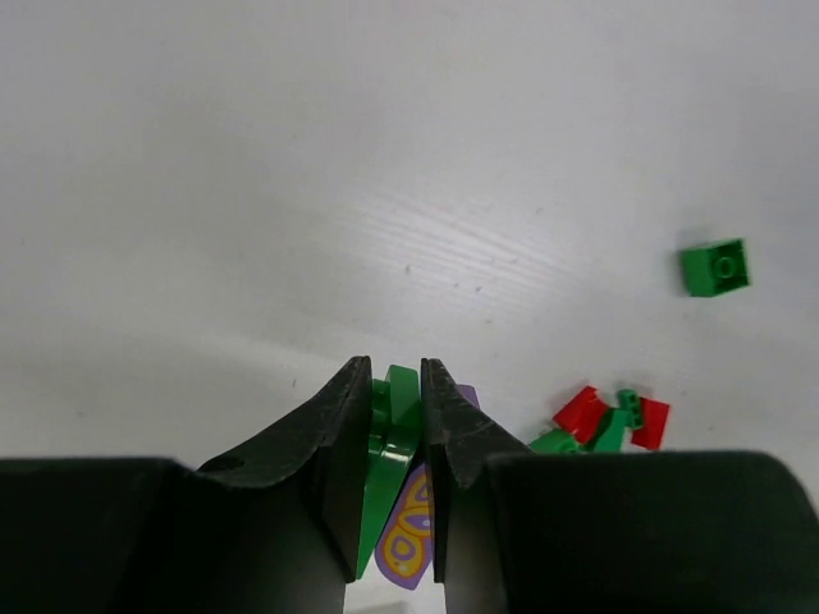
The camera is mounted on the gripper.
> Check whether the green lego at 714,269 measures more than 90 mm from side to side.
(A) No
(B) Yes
A
